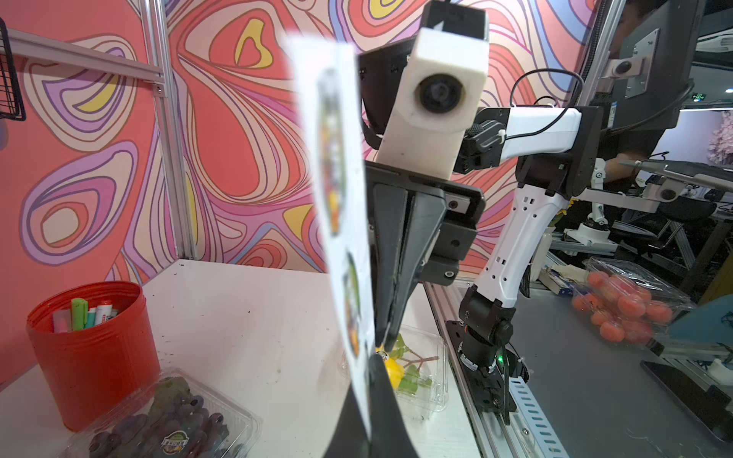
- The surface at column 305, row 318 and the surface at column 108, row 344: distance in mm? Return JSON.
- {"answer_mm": 324}
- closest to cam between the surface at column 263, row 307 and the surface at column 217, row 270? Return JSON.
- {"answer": "surface at column 263, row 307"}
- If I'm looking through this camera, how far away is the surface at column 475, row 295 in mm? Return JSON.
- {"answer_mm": 473}
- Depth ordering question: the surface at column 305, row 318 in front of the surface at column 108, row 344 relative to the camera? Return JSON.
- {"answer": false}
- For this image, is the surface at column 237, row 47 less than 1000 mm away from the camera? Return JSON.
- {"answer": true}
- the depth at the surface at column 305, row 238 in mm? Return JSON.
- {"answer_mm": 781}
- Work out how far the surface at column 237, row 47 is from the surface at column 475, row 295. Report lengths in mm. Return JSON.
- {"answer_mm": 756}
